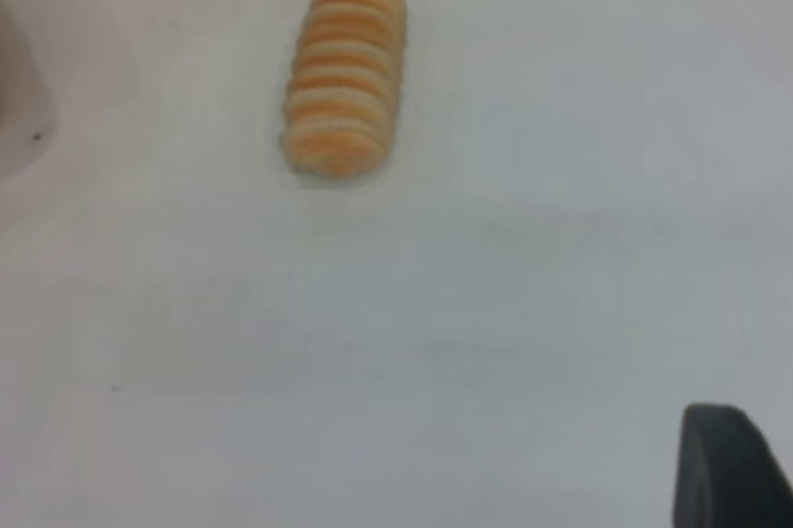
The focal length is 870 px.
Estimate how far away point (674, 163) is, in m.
0.528
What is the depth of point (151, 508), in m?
0.411
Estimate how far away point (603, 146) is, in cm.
53.3
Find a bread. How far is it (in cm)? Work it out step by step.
Pixel: (347, 69)
Endpoints: (292, 67), (399, 82)
Apparent size = √((399 − 292)² + (82 − 67)²) = 108 px
Actual size ≈ 6.3 cm
Distance = focal length × actual size ÷ apparent size = 870 × 6.3 ÷ 108 = 50.8 cm
